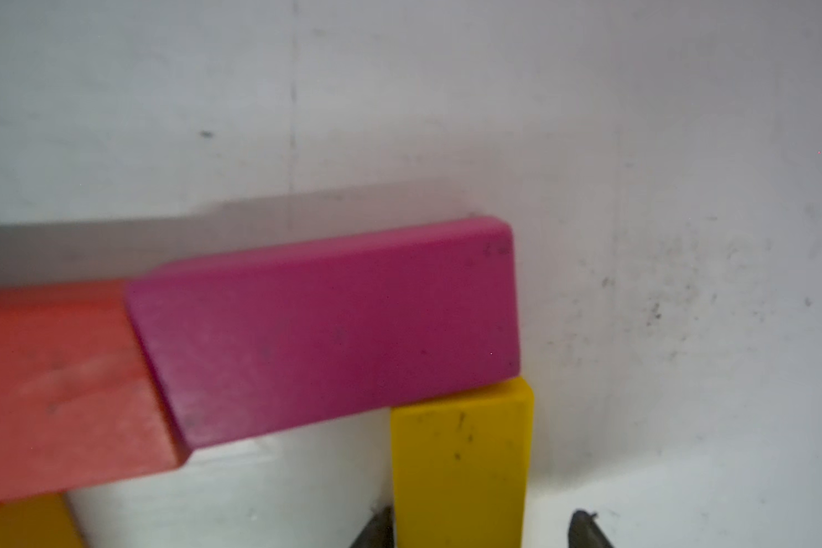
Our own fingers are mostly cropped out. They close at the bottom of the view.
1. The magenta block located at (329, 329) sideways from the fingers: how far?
Lining my fingers up with the magenta block located at (329, 329) takes a sideways move of 0.022m to the left.
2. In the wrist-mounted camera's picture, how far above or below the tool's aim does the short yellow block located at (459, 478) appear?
Seen from the wrist camera, the short yellow block located at (459, 478) sits off the gripper axis vertically, at 0.029m up.
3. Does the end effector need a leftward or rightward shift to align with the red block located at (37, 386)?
From the hand's current position, the red block located at (37, 386) is to the left.
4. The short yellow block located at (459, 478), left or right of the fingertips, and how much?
I need to move sideways to line up with the short yellow block located at (459, 478), and the move is 0.002m to the left.
